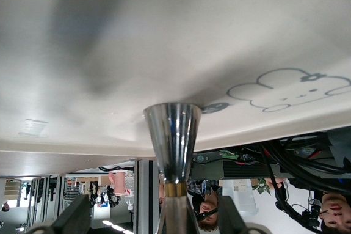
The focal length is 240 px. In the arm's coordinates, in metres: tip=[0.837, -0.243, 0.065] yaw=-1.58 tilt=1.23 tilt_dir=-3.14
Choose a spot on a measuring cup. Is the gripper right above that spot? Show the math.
Measuring cup: at (173, 174)
Where the gripper would land: (151, 118)
Gap right in the picture ≈ 0.015 m
Gap up in the picture ≈ 0.022 m (measured in the arm's xy plane; from this camera angle, the point appears below the landing spot)
Picture right, in the arm's axes = (cos(yaw), sin(yaw)) = (cos(-1.58), sin(-1.58)) = (-0.009, -1.000)
Picture up, in the arm's axes = (-sin(yaw), cos(yaw)) = (1.000, -0.009)
Move = gap right * picture right + gap up * picture up = 0.015 * (-0.009, -1.000) + 0.022 * (1.000, -0.009) = (0.022, -0.015) m
Target = tip + move = (0.837, -0.243) + (0.022, -0.015) = (0.859, -0.258) m
Length of the move = sqrt(0.022^2 + (-0.015)^2) = 0.027 m
Lined up (within 0.02 m)? 0.027 >= 0.02, so no
